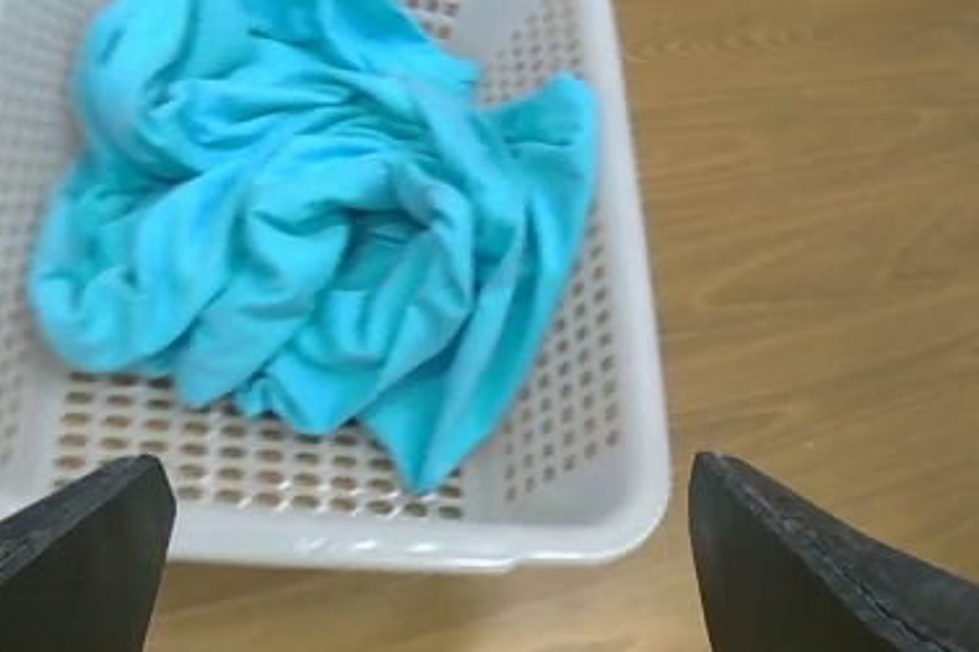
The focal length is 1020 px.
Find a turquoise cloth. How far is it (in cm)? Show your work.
Position in the image: (294, 227)
Opposite edges: (74, 84), (572, 265)
Size in the image = sqrt((572 - 74)**2 + (265 - 84)**2) = 530 px
Actual size ~ 22.8 cm
Distance from the camera = focal length * actual size / size in the image = 1020 * 22.8 / 530 = 43.9 cm
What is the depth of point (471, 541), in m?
0.332
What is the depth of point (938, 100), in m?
0.692
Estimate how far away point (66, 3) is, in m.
0.448
